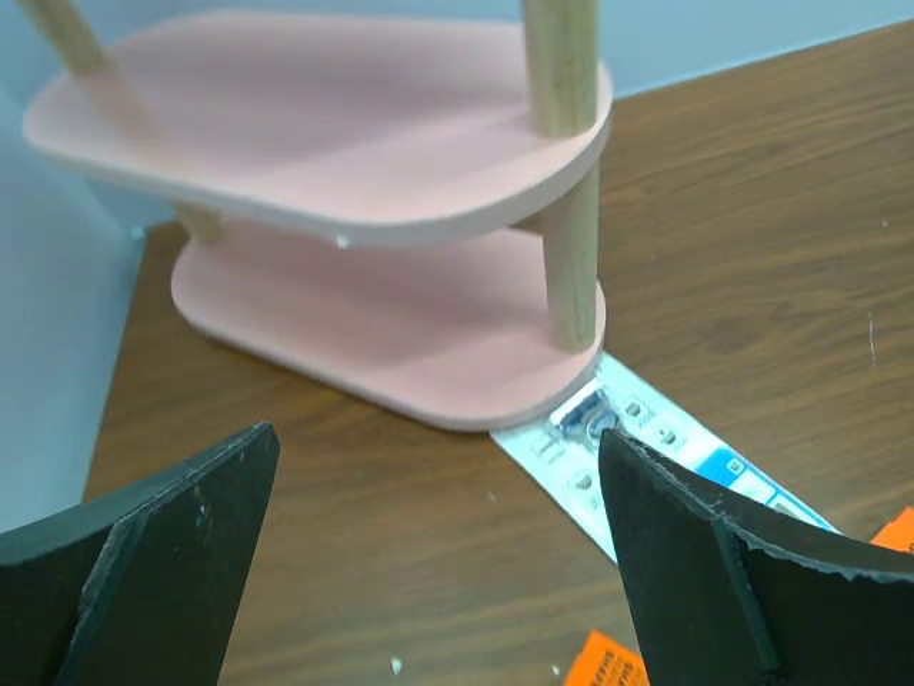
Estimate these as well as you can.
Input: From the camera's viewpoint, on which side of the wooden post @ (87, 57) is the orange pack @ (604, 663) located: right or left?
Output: Right.
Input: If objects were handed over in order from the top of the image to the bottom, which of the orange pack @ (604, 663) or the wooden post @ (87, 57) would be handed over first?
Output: The wooden post.
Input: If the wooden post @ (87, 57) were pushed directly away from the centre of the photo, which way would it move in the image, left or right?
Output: Left.
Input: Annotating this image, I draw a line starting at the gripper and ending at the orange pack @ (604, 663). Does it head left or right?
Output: Right.
